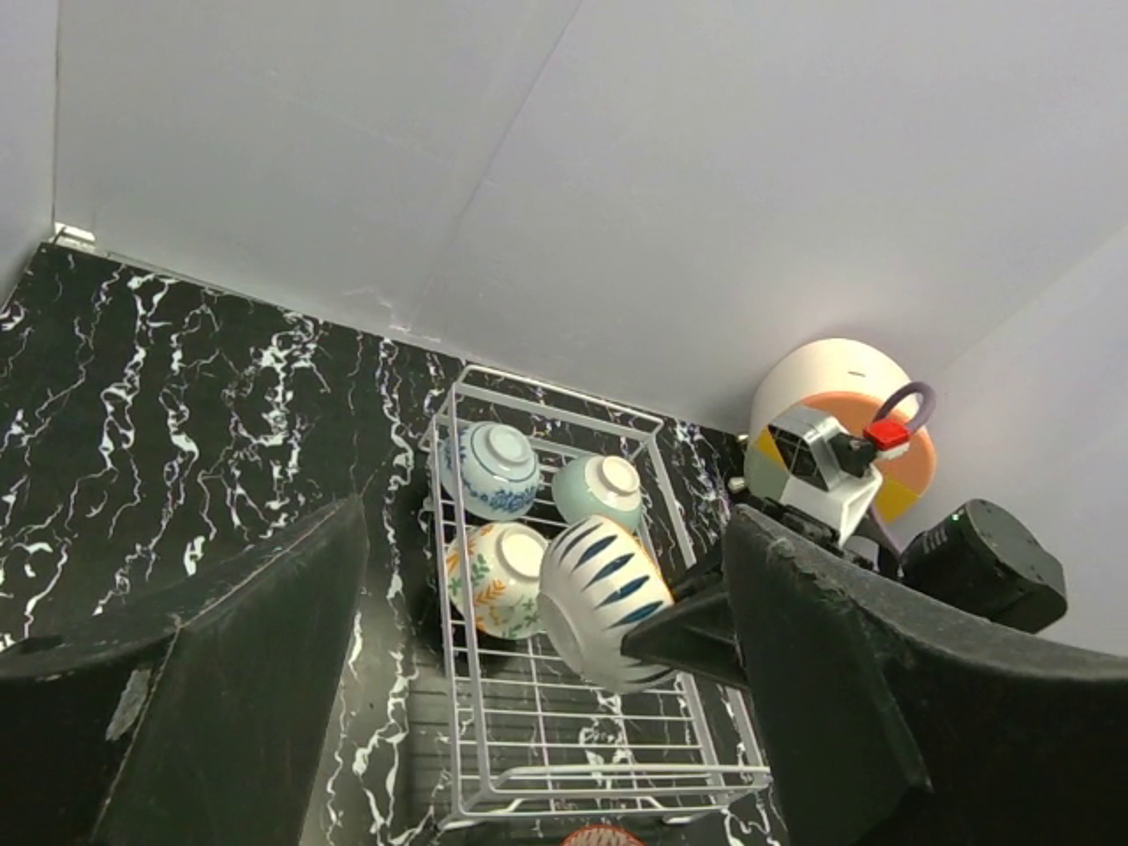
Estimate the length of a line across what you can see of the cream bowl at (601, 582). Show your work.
Physical span: about 10.0 cm
Edges: (568, 531), (646, 687)
Span in the image = sqrt((646 - 568)^2 + (687 - 531)^2) = 174 px
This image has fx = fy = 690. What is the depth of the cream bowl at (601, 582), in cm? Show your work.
Distance = focal length * physical span / span in the image = 690 * 10.0 / 174 = 39.7 cm
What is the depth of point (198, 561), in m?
0.580
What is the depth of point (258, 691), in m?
0.095
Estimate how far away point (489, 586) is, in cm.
61.0
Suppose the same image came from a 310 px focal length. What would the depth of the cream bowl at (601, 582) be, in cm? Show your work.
Distance = focal length * physical span / span in the image = 310 * 10.0 / 174 = 17.8 cm
